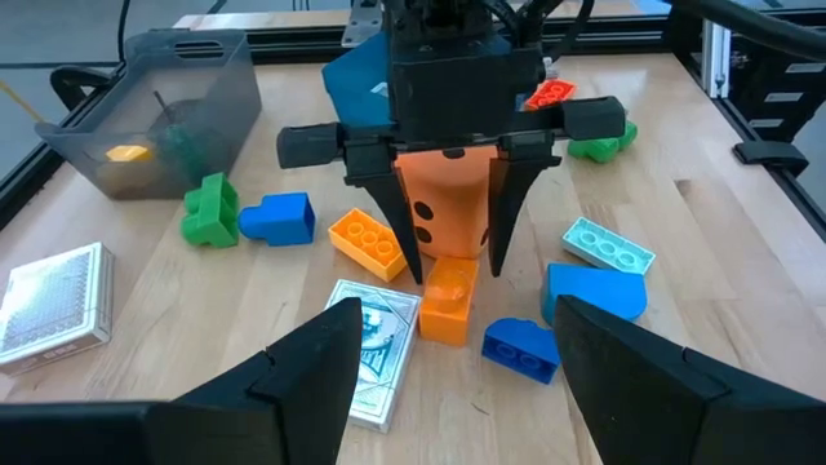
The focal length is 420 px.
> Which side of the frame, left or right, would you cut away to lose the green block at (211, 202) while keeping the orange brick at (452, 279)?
Left.
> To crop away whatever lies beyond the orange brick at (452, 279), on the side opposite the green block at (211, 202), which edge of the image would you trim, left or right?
Right.
